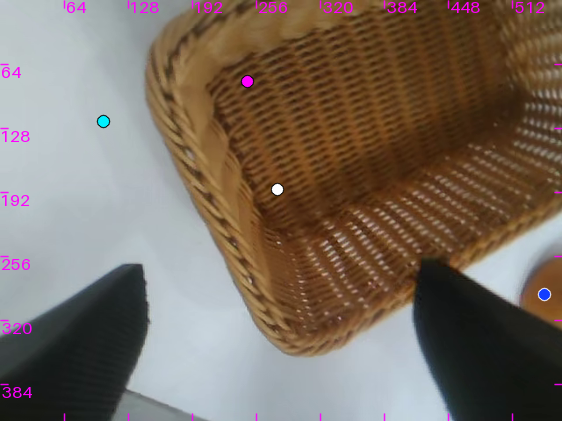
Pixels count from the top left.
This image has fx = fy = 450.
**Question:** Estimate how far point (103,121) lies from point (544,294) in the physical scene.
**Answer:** 16.2 in

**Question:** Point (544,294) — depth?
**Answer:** 17.0 in

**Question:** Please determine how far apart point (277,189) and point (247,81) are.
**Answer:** 2.9 in

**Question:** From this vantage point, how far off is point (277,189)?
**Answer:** 11.8 in

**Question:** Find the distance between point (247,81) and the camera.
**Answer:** 10.8 in

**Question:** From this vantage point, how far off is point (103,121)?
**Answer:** 10.7 in

